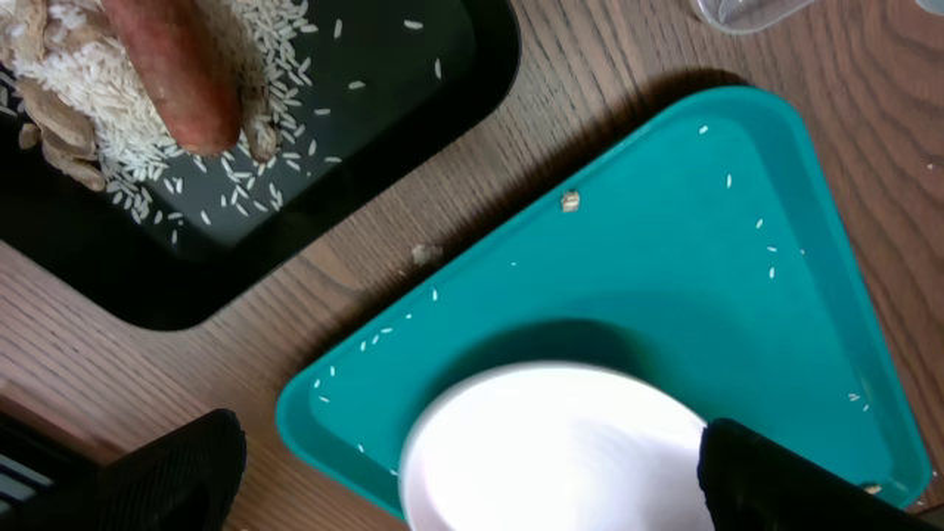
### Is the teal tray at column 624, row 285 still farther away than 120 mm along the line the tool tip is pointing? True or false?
true

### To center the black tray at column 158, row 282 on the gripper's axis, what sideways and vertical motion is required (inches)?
5.3 in left / 1.0 in down

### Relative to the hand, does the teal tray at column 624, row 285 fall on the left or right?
right

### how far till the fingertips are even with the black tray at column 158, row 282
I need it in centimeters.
11.1 cm

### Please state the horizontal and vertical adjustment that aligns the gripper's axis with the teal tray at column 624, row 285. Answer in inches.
3.1 in right / 1.9 in down

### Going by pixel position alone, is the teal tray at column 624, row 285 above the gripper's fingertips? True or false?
true

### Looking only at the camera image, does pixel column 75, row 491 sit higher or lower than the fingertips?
lower

